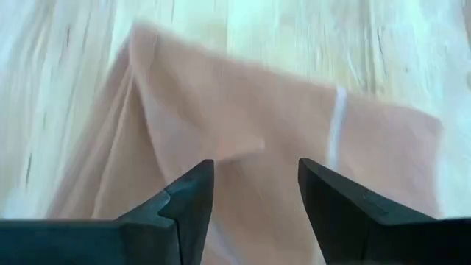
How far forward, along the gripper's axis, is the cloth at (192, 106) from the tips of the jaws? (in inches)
I'd say 2.9 inches.
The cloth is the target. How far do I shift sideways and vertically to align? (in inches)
Correction is 1.6 inches to the left and 0.5 inches up.
